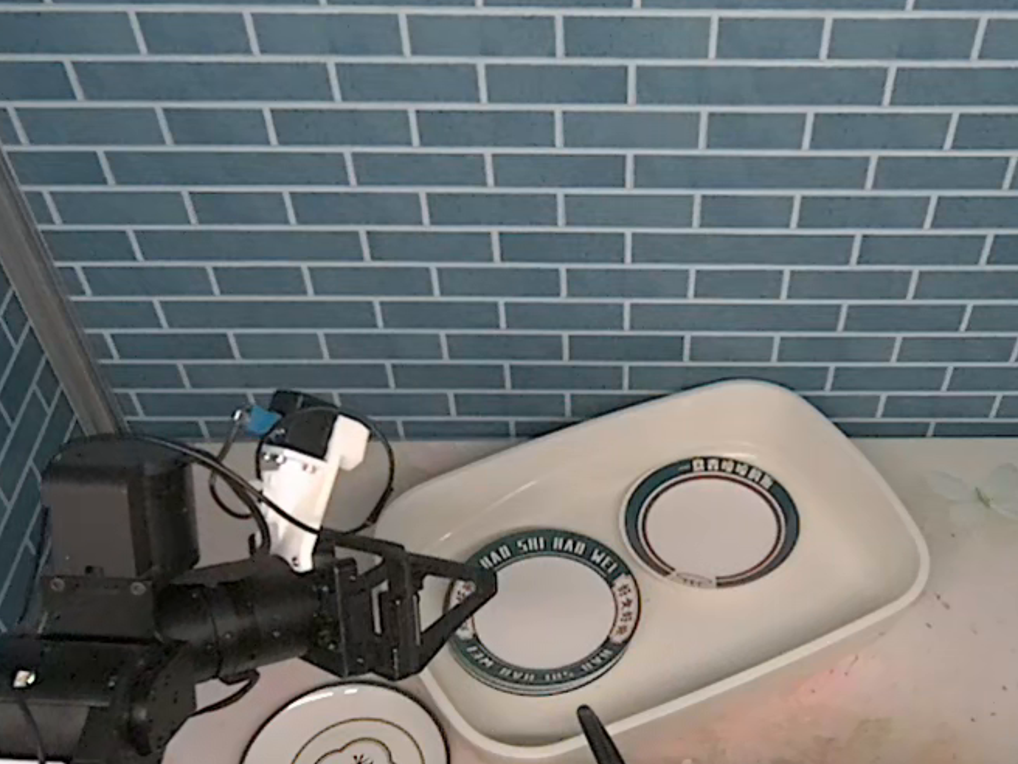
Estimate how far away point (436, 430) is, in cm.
124.3
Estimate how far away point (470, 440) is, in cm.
123.8
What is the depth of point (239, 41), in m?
0.932
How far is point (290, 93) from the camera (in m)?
0.962
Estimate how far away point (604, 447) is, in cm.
112.8
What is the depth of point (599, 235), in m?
1.070
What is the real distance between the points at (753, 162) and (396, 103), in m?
0.313
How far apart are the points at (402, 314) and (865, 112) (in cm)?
47.5
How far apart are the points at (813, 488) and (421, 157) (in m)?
0.498
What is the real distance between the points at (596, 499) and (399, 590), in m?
0.573
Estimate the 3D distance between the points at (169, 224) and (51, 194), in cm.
10.3
